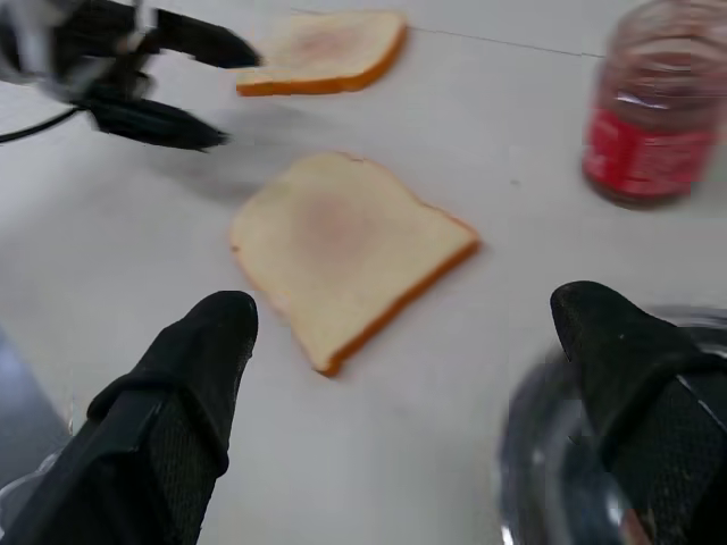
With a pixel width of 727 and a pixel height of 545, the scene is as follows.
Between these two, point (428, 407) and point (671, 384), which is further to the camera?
point (428, 407)

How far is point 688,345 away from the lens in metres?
0.07

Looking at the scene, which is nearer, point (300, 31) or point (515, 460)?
point (515, 460)

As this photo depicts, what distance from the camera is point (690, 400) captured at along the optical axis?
60 mm

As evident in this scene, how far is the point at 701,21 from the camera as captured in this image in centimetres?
19.4

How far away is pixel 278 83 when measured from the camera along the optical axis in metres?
0.37

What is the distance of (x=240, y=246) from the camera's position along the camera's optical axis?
0.957ft

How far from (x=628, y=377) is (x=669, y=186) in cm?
20.0

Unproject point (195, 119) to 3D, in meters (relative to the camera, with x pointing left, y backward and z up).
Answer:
(0.099, -0.272, 0.094)

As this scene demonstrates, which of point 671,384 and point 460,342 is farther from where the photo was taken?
point 460,342

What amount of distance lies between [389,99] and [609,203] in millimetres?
174

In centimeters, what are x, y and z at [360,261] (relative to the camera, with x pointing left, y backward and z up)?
(-0.1, -25.2, 0.7)

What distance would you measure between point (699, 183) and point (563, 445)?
0.16 meters

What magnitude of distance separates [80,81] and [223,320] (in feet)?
0.85

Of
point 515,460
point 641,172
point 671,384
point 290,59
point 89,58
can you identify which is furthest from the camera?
point 290,59

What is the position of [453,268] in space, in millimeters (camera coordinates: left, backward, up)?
(-52, -246, 3)

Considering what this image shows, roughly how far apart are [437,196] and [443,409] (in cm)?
12.8

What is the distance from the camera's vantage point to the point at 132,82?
0.29m

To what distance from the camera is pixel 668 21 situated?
20.0 cm

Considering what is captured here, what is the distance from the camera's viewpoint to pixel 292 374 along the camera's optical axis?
23.7 cm

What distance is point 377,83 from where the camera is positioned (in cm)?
35.2

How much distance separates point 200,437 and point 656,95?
22.0cm

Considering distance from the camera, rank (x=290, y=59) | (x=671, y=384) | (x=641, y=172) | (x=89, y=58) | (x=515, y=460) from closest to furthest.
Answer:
(x=671, y=384), (x=515, y=460), (x=641, y=172), (x=89, y=58), (x=290, y=59)
